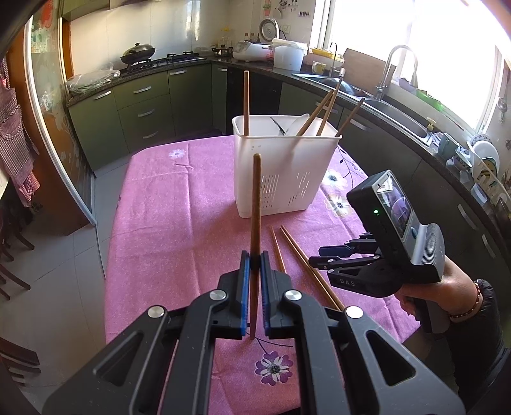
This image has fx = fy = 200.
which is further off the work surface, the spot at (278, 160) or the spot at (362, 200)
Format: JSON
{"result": "spot at (362, 200)"}
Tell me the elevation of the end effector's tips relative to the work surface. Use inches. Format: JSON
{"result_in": 5.6}
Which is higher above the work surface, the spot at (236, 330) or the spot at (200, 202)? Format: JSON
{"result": "spot at (236, 330)"}
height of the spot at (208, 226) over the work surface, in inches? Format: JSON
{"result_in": 0.0}
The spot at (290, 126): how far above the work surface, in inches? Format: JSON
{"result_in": 5.6}
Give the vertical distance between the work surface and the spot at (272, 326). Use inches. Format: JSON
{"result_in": 7.3}
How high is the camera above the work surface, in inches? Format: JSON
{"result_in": 10.4}
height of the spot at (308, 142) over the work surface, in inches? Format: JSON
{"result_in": 5.9}
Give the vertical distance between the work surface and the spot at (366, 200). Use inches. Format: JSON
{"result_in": 6.5}
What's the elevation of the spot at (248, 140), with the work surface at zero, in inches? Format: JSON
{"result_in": 6.0}
